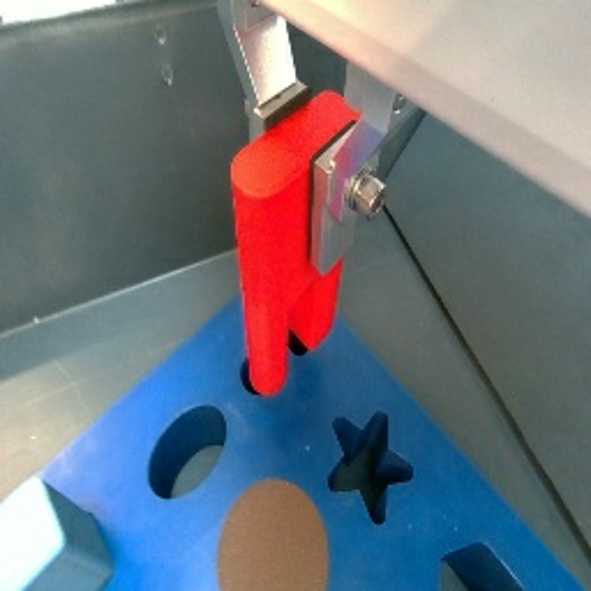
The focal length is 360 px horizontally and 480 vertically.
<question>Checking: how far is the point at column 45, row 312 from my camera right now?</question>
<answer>The depth is 28.6 centimetres.</answer>
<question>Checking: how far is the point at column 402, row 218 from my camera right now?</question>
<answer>The depth is 33.5 centimetres.</answer>
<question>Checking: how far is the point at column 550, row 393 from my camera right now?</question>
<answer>The depth is 24.0 centimetres.</answer>
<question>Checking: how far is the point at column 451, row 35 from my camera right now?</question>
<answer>The depth is 6.4 centimetres.</answer>
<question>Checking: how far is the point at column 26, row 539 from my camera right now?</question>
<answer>The depth is 12.8 centimetres.</answer>
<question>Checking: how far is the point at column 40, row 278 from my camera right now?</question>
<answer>The depth is 27.3 centimetres.</answer>
